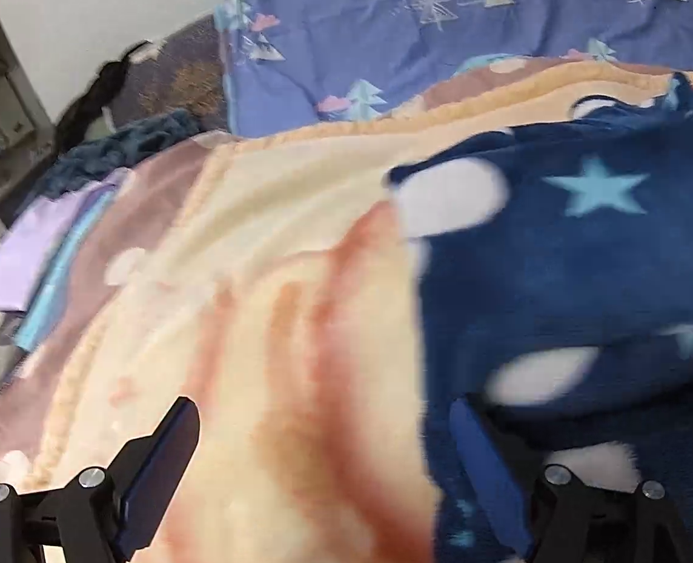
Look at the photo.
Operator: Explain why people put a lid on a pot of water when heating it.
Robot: A lid traps heat and steam, so the water boils faster and uses less energy.
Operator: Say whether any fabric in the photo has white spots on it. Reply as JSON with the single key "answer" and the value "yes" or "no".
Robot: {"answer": "yes"}
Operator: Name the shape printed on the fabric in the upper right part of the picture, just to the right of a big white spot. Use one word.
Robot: Star
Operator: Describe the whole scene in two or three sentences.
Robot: A two-jawed black and blue gripper is held over a soft cream blanket with reddish-orange markings and a brown, white-spotted border. A dark blue fabric with white spots and a light blue star lies on the right, and a purple-blue printed sheet is behind it. More folded or bunched fabrics are on the left.
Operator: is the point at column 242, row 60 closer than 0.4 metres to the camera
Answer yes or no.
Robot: No.
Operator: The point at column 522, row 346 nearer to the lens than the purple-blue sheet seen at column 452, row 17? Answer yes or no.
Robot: Yes.
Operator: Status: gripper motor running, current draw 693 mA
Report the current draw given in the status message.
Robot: 693 mA
